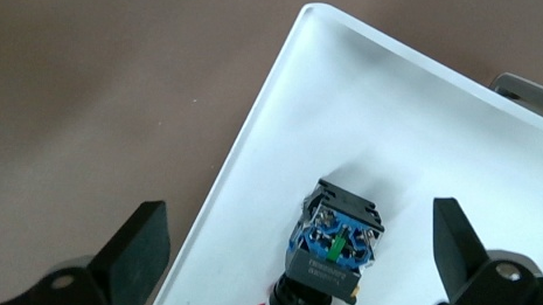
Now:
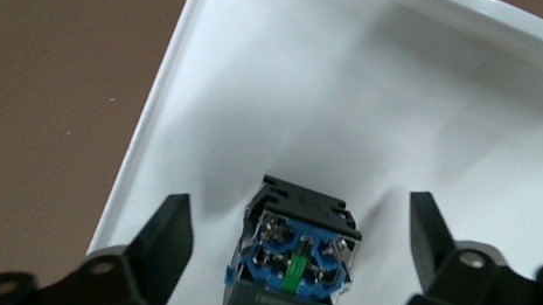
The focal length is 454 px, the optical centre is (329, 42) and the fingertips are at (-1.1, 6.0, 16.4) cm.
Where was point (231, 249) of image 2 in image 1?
[292, 226]
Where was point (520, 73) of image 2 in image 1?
[525, 132]
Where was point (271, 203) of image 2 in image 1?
[325, 199]
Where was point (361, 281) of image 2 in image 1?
[381, 259]
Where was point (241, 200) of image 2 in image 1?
[300, 193]
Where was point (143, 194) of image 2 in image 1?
[233, 184]
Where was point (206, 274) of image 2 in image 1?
[273, 242]
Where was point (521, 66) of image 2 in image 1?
[527, 128]
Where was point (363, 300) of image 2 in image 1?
[381, 273]
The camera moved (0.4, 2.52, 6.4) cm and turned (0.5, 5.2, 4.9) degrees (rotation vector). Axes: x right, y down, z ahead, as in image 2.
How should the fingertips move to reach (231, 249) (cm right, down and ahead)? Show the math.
Same point in image 1: (292, 226)
Lens distortion: small
Without the rotation = (292, 226) rotated by (-0.5, -5.2, -4.9) degrees = (266, 237)
Shift in x = 266 - 231 = 35 px
Pixels from centre = 266 - 329 = -63 px
Depth = (focal length · move right - pixels from centre · move ahead) / shift = (454 · 0.4 - (-63) · 6.4) / 35 = (181.6 - (-403.2)) / 35 = 584.8 / 35 = 16.7 cm
Right of the camera = (x - centre x) · depth / focal length = (231 - 329) · 16.7 / 454 = -3.6 cm
Down from the camera = (y - centre y) · depth / focal length = (249 - 42) · 16.7 / 454 = 7.6 cm
Offset = (right, down, depth) - fingertips = (-3.6, 7.6, 16.7) - (-1.1, 6.0, 16.4) = (-2.5, 1.6, 0.3) cm
Between the fingers? maybe
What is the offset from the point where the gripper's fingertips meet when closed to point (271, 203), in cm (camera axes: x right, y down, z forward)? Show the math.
Same point in image 1: (325, 199)
Lens distortion: small
Without the rotation = (325, 199) rotated by (-0.5, -5.2, -4.9) degrees = (297, 206)
Shift in x = 297 - 271 = 26 px
Pixels from centre = 297 - 329 = -32 px
Depth = (focal length · move right - pixels from centre · move ahead) / shift = (454 · 0.4 - (-32) · 6.4) / 26 = (181.6 - (-204.8)) / 26 = 386.4 / 26 = 14.9 cm
Right of the camera = (x - centre x) · depth / focal length = (271 - 329) · 14.9 / 454 = -1.9 cm
Down from the camera = (y - centre y) · depth / focal length = (203 - 42) · 14.9 / 454 = 5.3 cm
Offset = (right, down, depth) - fingertips = (-1.9, 5.3, 14.9) - (-1.1, 6.0, 16.4) = (-0.8, -0.7, -1.5) cm
Between the fingers? yes
